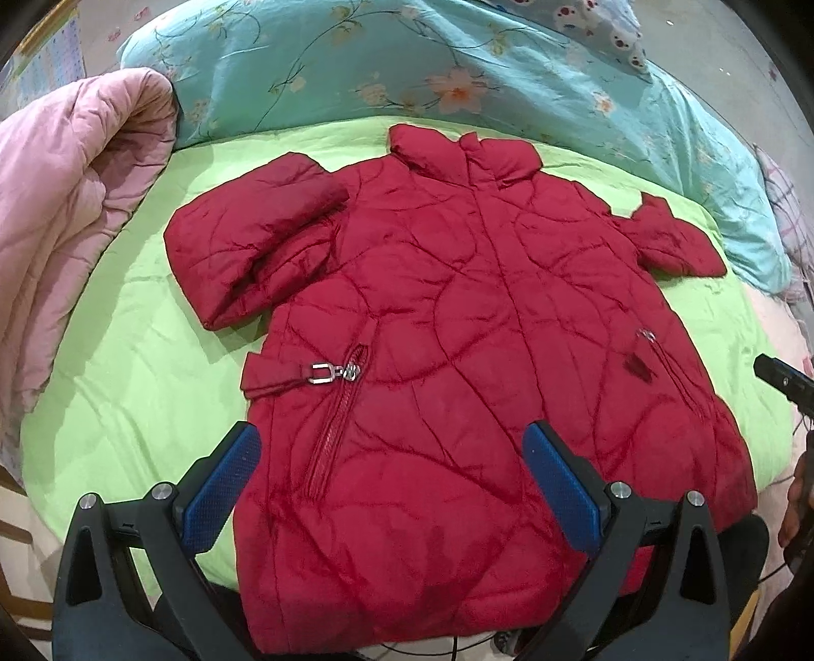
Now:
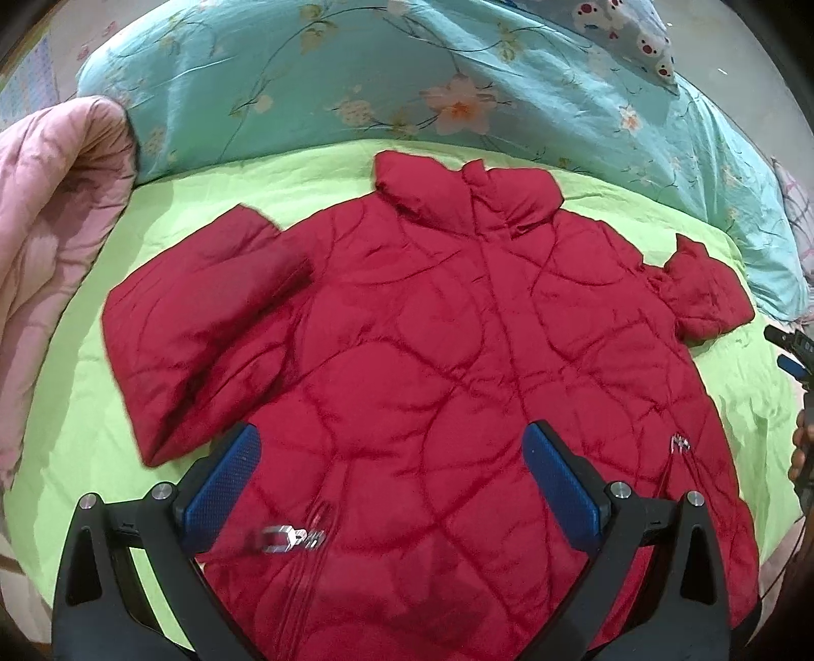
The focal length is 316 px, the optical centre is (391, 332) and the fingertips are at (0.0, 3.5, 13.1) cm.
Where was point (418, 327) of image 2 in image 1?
[427, 235]
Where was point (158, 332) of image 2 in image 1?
[232, 224]
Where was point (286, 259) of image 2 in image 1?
[330, 186]
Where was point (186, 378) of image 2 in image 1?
[254, 256]
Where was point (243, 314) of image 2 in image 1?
[299, 218]
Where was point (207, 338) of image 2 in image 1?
[273, 229]
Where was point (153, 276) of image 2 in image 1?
[221, 195]
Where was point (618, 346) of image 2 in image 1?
[584, 260]
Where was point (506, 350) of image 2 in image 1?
[494, 257]
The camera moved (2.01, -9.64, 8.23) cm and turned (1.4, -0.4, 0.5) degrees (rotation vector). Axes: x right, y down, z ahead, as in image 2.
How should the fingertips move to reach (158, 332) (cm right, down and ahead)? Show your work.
Match in image 1: (232, 224)
Lens distortion: too large to triangulate
Estimated depth ~ 19.2 cm
Right of the camera ~ -17.7 cm
Down from the camera ~ 0.0 cm
From the fingertips = (right, down, depth) - fingertips = (-17.7, 0.0, 19.2) - (0.0, 3.5, 13.1) = (-17.7, -3.5, 6.1) cm
Is that point where the fingertips would close? no
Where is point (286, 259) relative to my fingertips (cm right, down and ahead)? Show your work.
Match in image 1: (330, 186)
Lens distortion: too large to triangulate
Estimated depth ~ 25.2 cm
Right of the camera ~ -8.9 cm
Down from the camera ~ -6.2 cm
From the fingertips = (right, down, depth) - fingertips = (-8.9, -6.2, 25.2) - (0.0, 3.5, 13.1) = (-8.9, -9.7, 12.1) cm
Is that point where the fingertips would close? no
